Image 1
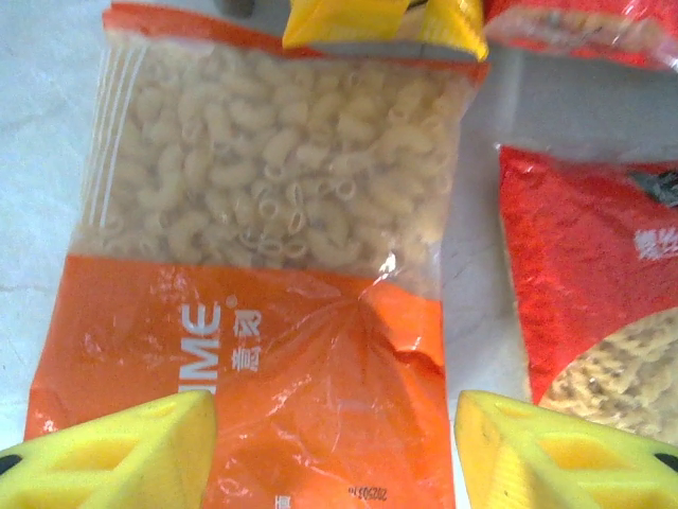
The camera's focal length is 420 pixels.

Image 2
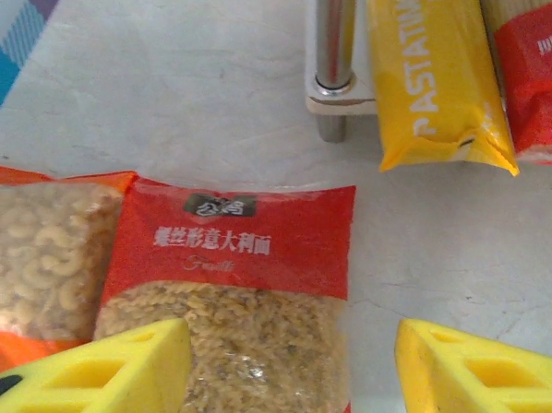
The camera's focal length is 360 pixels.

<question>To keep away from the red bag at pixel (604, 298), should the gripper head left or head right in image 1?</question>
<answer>Left.</answer>
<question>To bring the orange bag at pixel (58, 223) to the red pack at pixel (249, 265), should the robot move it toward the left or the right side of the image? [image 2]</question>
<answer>Right.</answer>
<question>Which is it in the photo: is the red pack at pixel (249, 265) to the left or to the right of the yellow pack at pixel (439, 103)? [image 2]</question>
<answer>Left.</answer>
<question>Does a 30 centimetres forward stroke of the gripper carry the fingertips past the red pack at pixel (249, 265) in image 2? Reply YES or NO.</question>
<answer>YES.</answer>
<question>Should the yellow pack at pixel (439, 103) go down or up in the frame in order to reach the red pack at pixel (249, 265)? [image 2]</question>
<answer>Down.</answer>
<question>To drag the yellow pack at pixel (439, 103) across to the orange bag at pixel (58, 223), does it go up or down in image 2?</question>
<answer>Down.</answer>
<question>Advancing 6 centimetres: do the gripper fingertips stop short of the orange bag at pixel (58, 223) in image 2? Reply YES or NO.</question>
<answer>YES.</answer>
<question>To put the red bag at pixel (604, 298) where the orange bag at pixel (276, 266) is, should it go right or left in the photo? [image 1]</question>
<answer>Left.</answer>
